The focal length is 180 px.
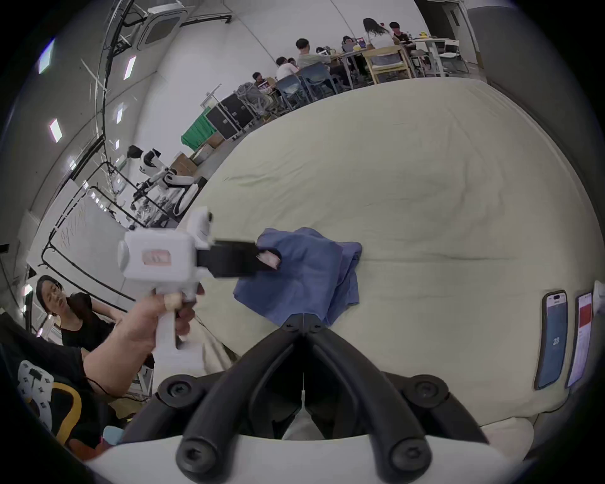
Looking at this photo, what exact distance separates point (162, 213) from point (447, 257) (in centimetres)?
500.8

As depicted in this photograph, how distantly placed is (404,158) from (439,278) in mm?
306

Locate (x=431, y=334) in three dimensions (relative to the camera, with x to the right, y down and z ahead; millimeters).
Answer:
(178, 127, 184)

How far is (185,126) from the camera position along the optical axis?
6.034 meters

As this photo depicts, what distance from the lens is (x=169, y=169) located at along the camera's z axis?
199.0 centimetres

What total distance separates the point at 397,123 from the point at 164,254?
69.2cm

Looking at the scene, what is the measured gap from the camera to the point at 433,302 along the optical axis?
0.204 meters

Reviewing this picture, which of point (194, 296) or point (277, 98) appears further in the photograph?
point (277, 98)

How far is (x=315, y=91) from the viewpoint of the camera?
8.156 feet

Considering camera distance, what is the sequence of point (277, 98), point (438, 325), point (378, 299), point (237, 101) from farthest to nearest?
1. point (237, 101)
2. point (277, 98)
3. point (378, 299)
4. point (438, 325)

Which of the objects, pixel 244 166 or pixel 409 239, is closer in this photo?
pixel 409 239

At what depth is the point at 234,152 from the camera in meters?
1.278

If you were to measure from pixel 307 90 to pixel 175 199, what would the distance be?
126.23 inches

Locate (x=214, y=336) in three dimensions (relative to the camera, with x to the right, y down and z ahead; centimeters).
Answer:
(-23.2, 24.6, 39.5)

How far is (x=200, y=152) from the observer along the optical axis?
19.398 ft

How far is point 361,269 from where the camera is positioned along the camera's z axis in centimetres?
29.2

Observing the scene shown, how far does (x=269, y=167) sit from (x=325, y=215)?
439 mm

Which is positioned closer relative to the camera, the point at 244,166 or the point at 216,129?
the point at 244,166

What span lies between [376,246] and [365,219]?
6.7 cm

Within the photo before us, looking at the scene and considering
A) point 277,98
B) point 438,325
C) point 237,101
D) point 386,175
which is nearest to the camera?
point 438,325

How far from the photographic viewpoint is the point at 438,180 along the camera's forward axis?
0.291 m

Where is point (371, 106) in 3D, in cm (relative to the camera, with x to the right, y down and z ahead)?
(30.9, -60.9, 61.5)

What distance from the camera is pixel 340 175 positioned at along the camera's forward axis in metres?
0.451
